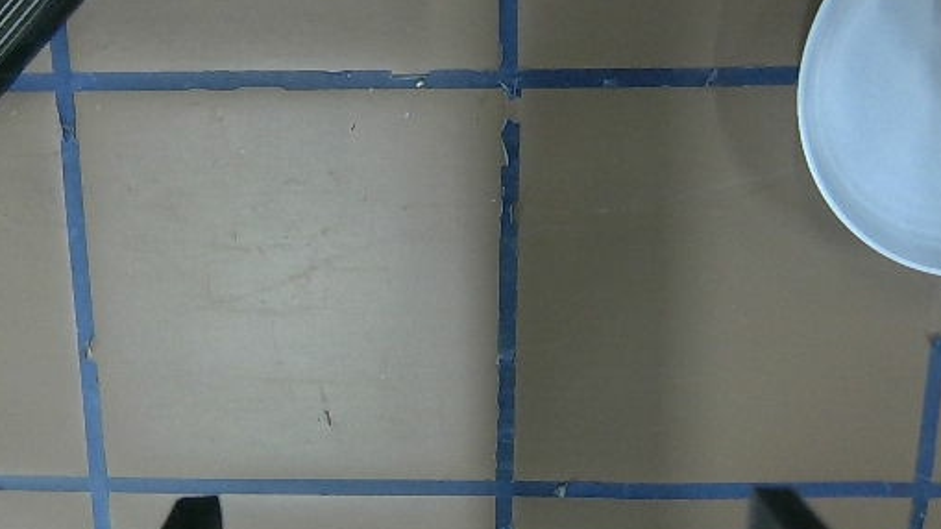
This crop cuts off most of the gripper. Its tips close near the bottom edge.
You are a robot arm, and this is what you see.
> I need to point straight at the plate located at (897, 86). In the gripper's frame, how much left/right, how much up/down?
236 millimeters right, 86 millimeters up.
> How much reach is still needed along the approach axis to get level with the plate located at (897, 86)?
296 millimeters.
